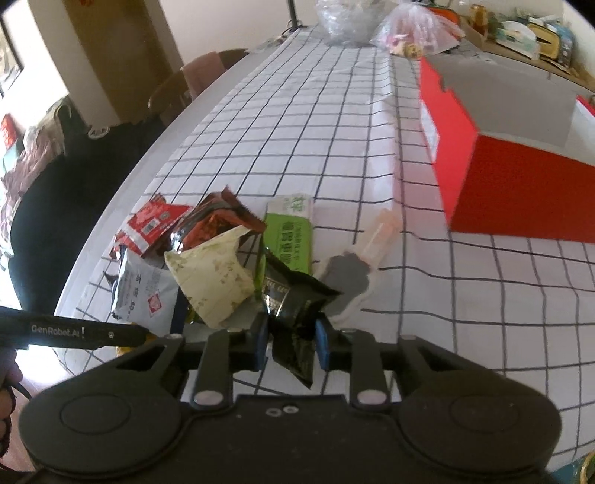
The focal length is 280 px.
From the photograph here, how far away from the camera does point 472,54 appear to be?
0.522m

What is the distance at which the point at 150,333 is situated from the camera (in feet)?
0.677

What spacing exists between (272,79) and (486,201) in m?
0.534

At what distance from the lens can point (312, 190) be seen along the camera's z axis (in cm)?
29.3

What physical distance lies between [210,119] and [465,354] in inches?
20.73

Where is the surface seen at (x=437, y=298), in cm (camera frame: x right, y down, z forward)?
(11.4, 3.5, 19.6)

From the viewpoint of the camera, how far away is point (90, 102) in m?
1.394

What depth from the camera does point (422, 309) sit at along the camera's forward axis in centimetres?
19.2

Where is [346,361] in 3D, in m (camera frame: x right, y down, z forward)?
(0.019, 0.037, 0.090)

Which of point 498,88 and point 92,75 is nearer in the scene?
point 498,88

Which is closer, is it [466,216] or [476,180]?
[476,180]

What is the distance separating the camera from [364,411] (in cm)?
5.2

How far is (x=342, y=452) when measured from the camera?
0.041 metres

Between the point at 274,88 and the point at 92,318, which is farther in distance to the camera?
the point at 274,88

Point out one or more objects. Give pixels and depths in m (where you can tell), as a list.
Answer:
- open red box (520, 193): 0.164 m
- black packet (294, 309): 0.128 m
- cluttered shelf (528, 25)

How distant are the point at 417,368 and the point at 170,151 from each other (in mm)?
483

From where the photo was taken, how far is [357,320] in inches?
7.94

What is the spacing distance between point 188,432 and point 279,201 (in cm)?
23.7
